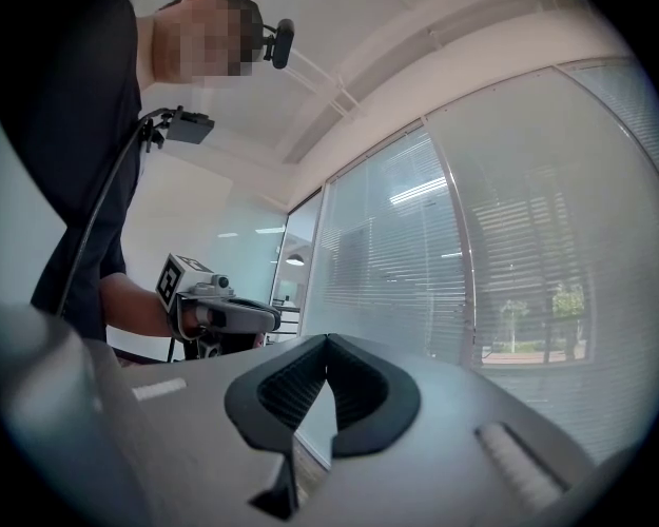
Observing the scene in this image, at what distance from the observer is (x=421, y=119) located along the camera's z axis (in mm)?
720

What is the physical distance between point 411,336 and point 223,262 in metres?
1.739

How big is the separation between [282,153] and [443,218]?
2.458m

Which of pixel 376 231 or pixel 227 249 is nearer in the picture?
pixel 376 231

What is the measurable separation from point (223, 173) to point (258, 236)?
1002 millimetres

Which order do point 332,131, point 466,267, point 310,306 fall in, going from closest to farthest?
1. point 466,267
2. point 310,306
3. point 332,131

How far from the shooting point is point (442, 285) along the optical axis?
0.538 metres

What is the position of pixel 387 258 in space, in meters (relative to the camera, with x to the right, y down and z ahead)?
(0.291, -0.023, 0.775)

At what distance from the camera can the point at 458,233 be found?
519 millimetres

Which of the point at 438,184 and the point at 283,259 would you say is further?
the point at 283,259

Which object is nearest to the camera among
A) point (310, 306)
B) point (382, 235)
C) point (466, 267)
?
point (466, 267)

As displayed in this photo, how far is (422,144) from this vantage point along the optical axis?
71.3 cm

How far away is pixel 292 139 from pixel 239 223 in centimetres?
143.5

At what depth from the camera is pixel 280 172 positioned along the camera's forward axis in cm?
216.5

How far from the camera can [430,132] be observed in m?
0.665

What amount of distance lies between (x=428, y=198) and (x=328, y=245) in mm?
730

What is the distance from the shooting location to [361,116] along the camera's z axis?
1266 mm

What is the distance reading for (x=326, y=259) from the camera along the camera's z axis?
1149mm

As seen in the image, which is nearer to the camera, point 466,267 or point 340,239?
point 466,267

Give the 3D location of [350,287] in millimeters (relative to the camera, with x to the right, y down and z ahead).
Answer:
(122, 138, 916)

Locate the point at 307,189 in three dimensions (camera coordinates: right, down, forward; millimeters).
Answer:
(-255, -856, 1718)

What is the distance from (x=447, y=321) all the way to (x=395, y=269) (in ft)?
1.060

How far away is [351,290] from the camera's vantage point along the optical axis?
35.54 inches
